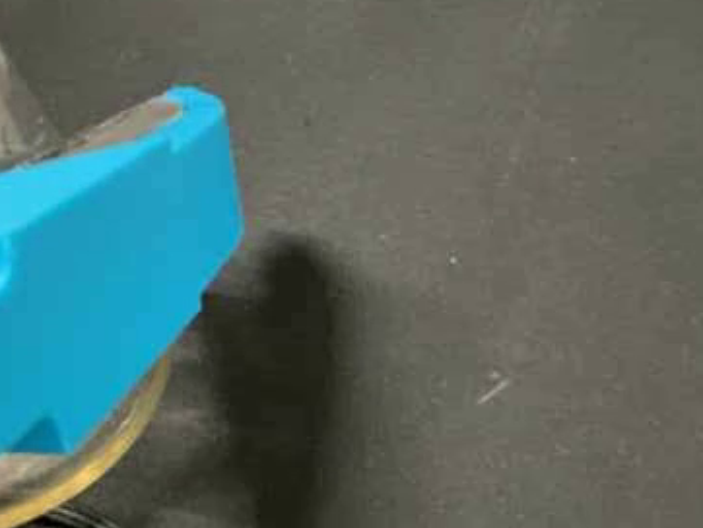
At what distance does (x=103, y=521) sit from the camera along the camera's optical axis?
0.583 ft

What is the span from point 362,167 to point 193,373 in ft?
0.26

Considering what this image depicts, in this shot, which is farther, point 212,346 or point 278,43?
point 278,43

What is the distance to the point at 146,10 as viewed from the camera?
1.023 feet

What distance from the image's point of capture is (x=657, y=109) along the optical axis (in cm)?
25.1

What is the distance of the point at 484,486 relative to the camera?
17.7 centimetres

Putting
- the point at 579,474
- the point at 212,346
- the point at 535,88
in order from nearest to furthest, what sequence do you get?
1. the point at 579,474
2. the point at 212,346
3. the point at 535,88

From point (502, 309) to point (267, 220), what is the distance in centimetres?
7.1

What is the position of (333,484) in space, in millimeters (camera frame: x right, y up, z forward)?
(-4, -47, 181)

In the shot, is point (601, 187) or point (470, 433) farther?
point (601, 187)

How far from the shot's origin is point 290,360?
0.20 m

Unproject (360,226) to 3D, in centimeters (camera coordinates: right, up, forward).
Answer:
(0.2, 1.0, 23.1)

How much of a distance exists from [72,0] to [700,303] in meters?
0.24

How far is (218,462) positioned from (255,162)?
99 millimetres

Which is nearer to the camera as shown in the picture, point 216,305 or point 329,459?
point 329,459

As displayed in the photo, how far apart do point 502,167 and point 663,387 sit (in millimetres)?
82

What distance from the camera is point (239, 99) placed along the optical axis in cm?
27.3

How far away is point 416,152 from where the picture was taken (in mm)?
249

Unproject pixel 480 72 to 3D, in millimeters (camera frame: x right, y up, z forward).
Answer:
(42, 61, 271)

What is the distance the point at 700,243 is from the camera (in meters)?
0.21

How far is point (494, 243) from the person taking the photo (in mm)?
222

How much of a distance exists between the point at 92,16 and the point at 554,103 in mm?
168

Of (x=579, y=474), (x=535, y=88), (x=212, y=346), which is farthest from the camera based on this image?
(x=535, y=88)
